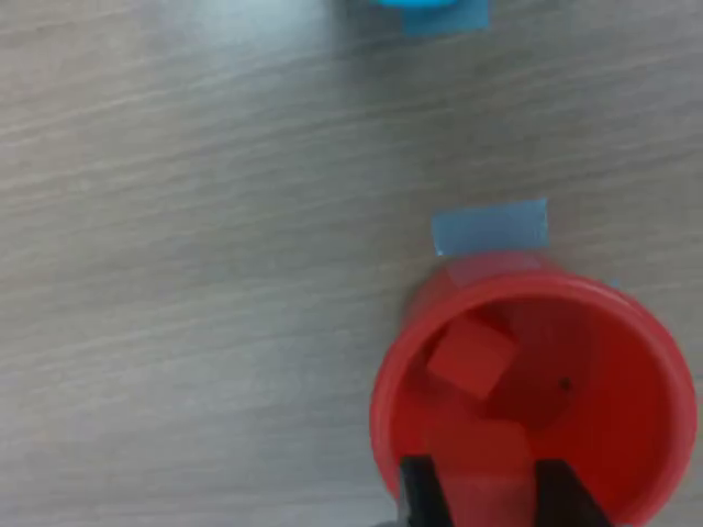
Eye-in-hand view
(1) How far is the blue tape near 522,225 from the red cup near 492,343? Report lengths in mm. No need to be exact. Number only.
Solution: 51
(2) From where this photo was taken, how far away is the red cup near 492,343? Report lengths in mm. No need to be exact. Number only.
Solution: 239
